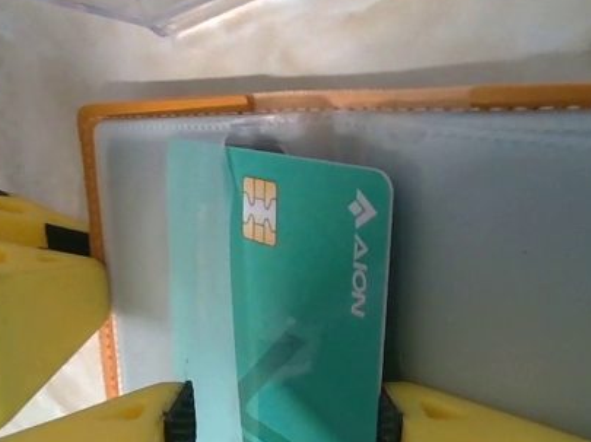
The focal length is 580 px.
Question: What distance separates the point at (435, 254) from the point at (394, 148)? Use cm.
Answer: Roughly 1.6 cm in a straight line.

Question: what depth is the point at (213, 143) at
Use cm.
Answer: Around 10.4 cm.

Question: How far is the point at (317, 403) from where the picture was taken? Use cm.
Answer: The camera is 9.4 cm from the point at (317, 403).

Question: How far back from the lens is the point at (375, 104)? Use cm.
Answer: Roughly 9.1 cm from the viewpoint.

